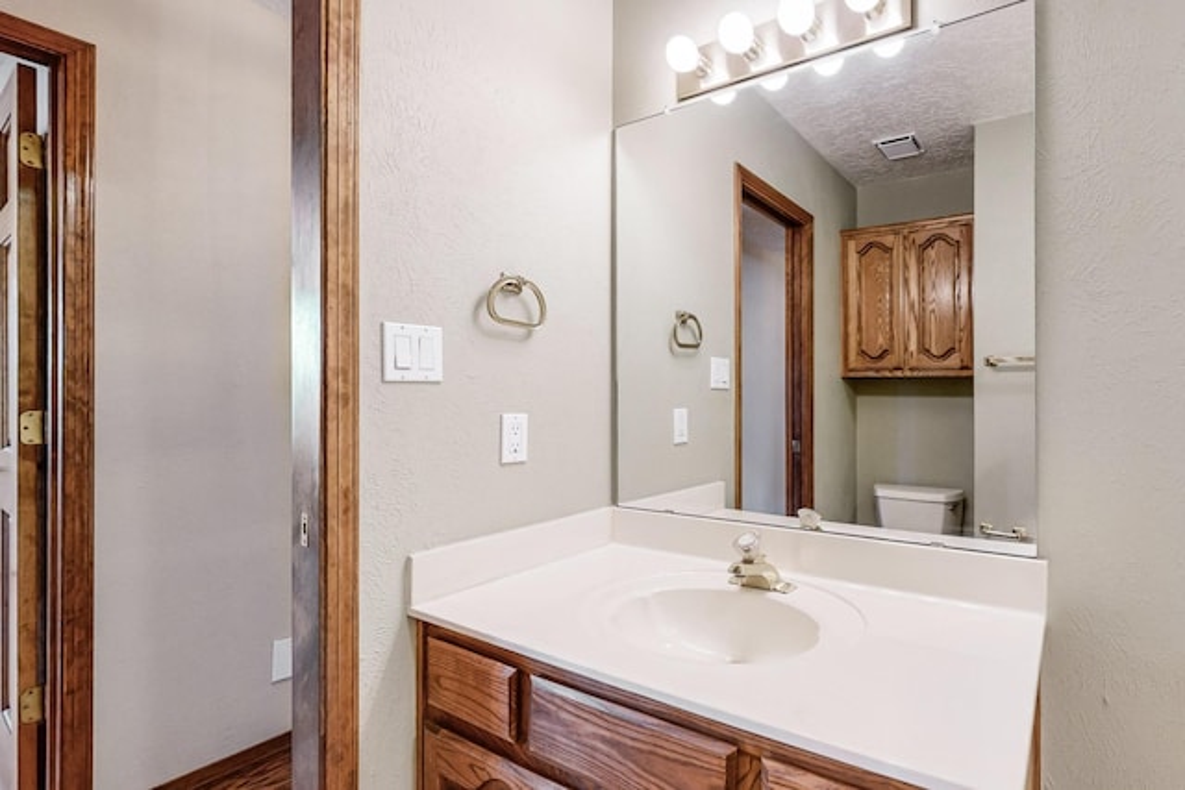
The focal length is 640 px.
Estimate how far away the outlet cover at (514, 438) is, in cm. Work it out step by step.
Endpoints: (513, 413), (513, 464)
Physical size ~ 10.6 cm
Size in pixels = 464 - 413 = 51 px
Distance from the camera = focal length * physical size / size in pixels = 640 * 10.6 / 51 = 133.0 cm
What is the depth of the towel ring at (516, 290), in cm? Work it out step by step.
Endpoints: (484, 303), (546, 303)
Physical size ~ 12.7 cm
Size in pixels = 546 - 484 = 62 px
Distance from the camera = focal length * physical size / size in pixels = 640 * 12.7 / 62 = 131.1 cm
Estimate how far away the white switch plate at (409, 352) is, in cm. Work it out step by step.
Endpoints: (381, 352), (443, 352)
Physical size ~ 10.8 cm
Size in pixels = 443 - 381 = 62 px
Distance from the camera = focal length * physical size / size in pixels = 640 * 10.8 / 62 = 111.5 cm
